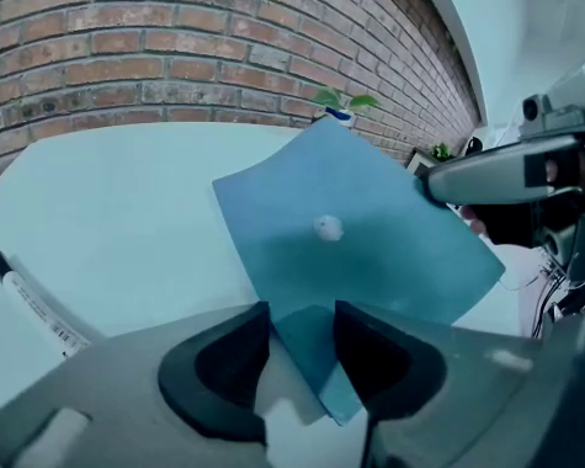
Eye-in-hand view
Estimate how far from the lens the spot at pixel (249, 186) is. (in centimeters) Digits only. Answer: 15.1
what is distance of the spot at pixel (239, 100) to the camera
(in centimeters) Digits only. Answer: 41.6
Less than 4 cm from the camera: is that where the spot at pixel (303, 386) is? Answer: Nope.
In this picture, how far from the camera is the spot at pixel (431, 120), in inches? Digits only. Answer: 37.0
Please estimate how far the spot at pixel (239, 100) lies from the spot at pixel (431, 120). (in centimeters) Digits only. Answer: 129.2
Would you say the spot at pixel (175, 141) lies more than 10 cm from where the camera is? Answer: Yep.
